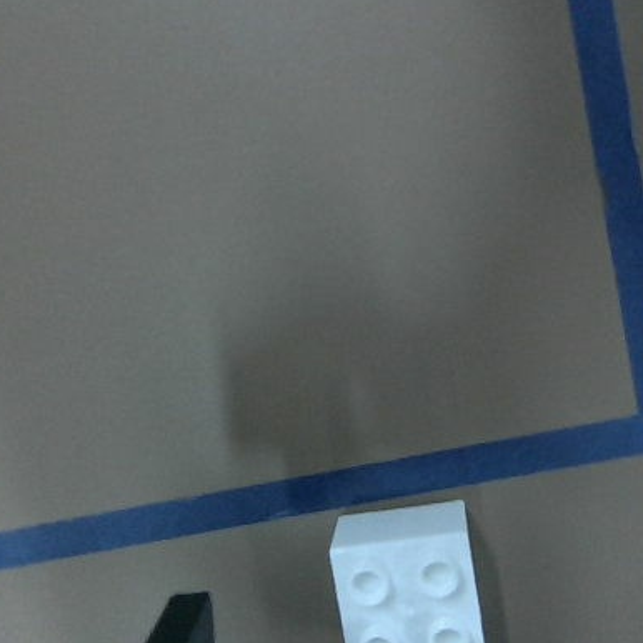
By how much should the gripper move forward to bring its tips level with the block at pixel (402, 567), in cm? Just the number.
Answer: 1.2
